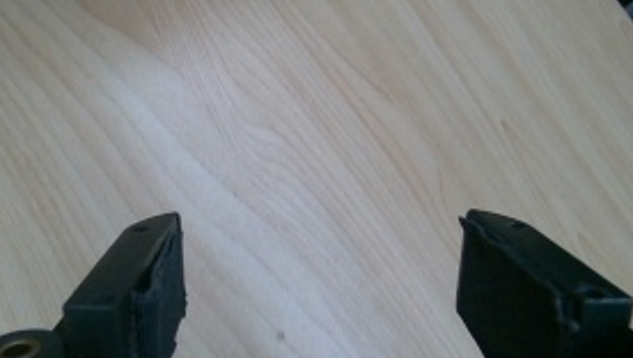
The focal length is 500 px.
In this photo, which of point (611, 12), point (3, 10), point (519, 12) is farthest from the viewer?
point (611, 12)

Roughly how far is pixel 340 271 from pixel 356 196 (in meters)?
0.039

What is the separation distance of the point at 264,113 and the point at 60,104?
3.50 inches

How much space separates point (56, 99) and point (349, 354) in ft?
0.529

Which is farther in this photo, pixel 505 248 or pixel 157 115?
pixel 157 115

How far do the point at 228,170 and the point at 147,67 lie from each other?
59 mm

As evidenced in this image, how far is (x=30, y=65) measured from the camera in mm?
201

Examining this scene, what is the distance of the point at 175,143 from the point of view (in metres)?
0.213

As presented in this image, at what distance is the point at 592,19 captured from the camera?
38.0cm

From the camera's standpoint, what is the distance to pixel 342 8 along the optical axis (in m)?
0.285

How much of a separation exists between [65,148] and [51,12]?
0.065 meters

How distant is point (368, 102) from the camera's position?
265mm

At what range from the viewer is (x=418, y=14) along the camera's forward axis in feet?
1.008

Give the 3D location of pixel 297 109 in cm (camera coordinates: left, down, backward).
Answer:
(1.0, -3.4, -24.6)

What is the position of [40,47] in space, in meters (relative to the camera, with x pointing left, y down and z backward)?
(0.117, -0.056, -0.206)

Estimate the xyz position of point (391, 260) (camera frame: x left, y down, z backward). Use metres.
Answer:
(-0.034, 0.038, -0.233)

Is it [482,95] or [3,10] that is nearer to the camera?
[3,10]

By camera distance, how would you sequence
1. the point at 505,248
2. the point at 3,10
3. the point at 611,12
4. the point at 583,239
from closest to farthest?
1. the point at 505,248
2. the point at 3,10
3. the point at 583,239
4. the point at 611,12

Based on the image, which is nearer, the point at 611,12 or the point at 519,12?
the point at 519,12

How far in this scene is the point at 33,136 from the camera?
19.0cm

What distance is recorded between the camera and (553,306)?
0.072 metres

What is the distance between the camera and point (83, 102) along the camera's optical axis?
20.4 cm

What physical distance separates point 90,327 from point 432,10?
0.298 meters
